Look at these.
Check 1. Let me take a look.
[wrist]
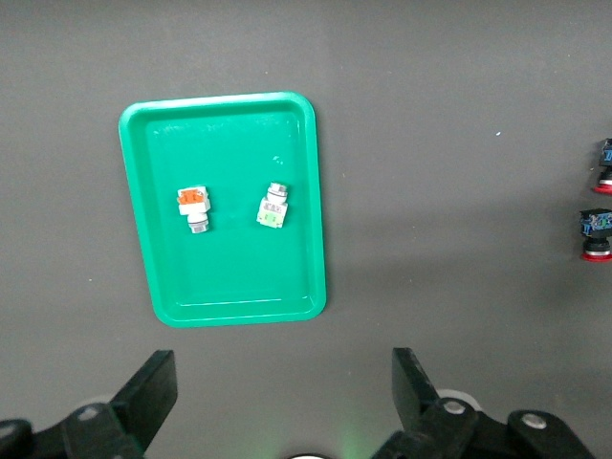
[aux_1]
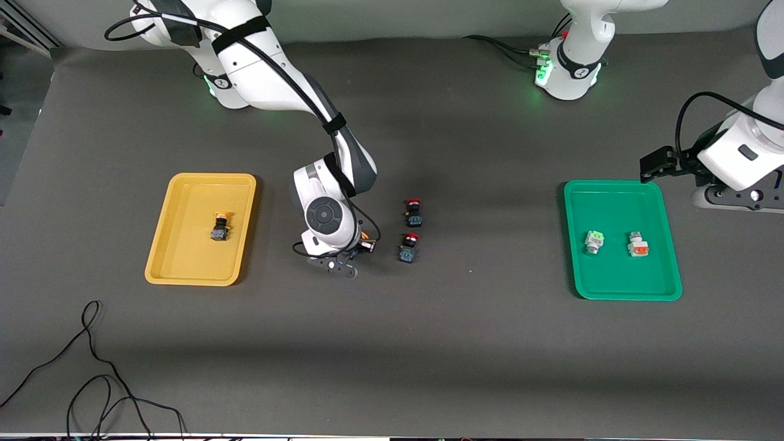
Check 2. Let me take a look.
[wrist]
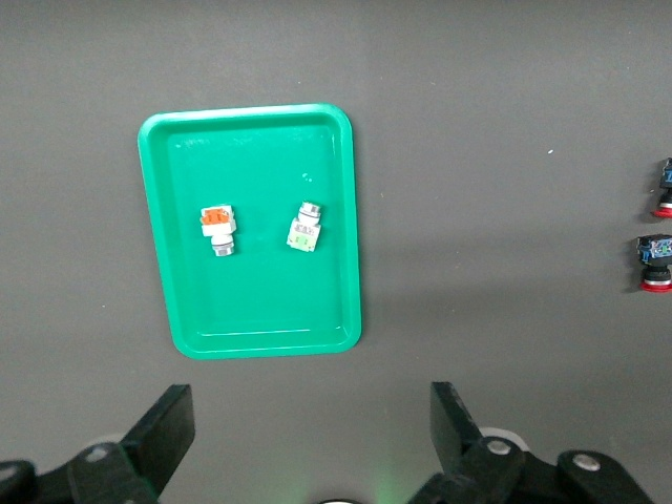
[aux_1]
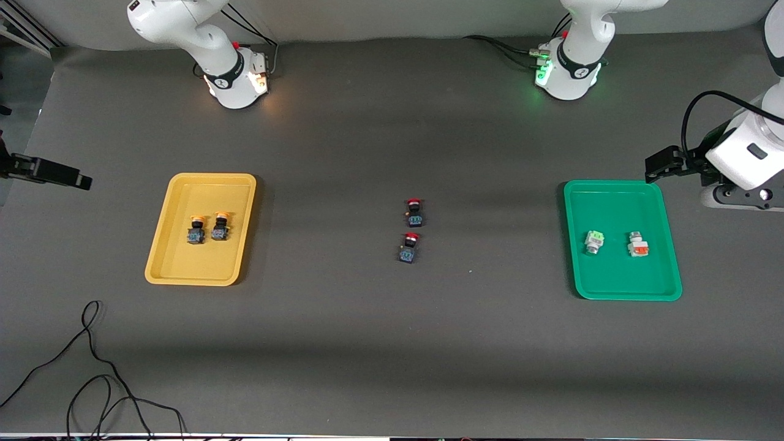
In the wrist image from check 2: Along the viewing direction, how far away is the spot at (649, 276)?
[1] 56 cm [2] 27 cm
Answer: [1] 56 cm
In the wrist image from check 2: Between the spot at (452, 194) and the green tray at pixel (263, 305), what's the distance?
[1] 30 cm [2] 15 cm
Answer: [1] 30 cm
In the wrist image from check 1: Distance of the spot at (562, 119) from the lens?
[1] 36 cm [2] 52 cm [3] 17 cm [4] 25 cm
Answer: [2] 52 cm
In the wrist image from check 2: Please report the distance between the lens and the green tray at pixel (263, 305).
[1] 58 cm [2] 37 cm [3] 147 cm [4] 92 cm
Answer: [1] 58 cm
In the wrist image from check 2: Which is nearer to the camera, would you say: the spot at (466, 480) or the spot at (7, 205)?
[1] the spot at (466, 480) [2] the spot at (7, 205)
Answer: [1] the spot at (466, 480)
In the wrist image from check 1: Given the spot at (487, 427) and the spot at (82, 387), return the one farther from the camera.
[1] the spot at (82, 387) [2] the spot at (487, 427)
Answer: [1] the spot at (82, 387)
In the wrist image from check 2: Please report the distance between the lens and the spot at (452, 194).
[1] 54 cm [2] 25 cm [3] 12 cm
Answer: [1] 54 cm
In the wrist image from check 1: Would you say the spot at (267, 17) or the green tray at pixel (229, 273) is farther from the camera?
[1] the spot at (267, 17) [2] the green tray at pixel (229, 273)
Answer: [2] the green tray at pixel (229, 273)
